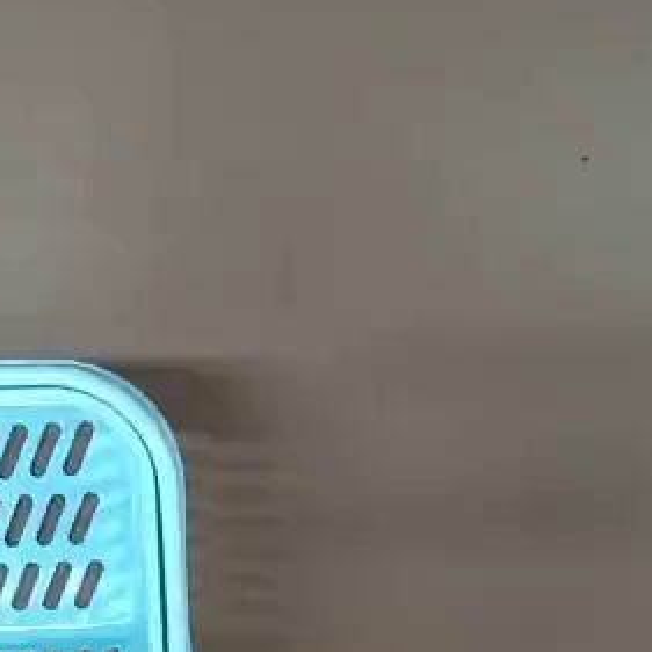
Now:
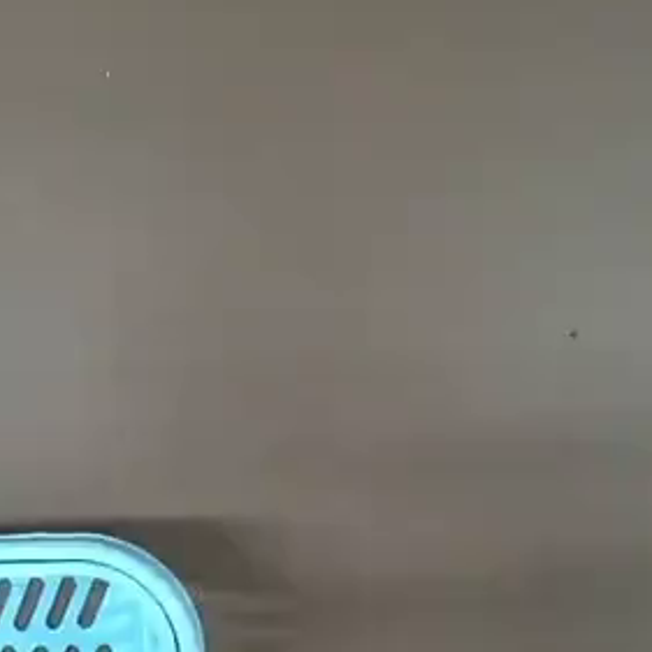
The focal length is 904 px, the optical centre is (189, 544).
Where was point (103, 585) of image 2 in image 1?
[88, 430]
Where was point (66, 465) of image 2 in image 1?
[47, 306]
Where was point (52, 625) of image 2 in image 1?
[36, 473]
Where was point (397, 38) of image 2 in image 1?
out of view
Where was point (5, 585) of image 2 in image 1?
out of view
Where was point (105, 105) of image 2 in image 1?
out of view
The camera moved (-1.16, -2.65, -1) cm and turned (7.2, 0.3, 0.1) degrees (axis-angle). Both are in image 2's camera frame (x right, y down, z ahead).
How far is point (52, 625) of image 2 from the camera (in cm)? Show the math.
Match in image 1: (36, 473)
Lens distortion: small
Corrected for the turn = (36, 473) rotated by (-7.2, -0.3, -0.1) degrees = (31, 587)
Shift in y = 587 - 625 = -38 px
Pixels from centre = 587 - 544 = 43 px
Depth = (focal length × move down - pixels from centre × move ahead) / shift = (904 × (-2.65) - 43 × (-1)) / (-38) = (-2395.6 - (-43)) / (-38) = -2352.6 / (-38) = 61.9 cm
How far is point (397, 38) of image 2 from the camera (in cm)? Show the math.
Match in image 1: out of view, so can't triangulate
Depth by eye ≈ 55.1 cm
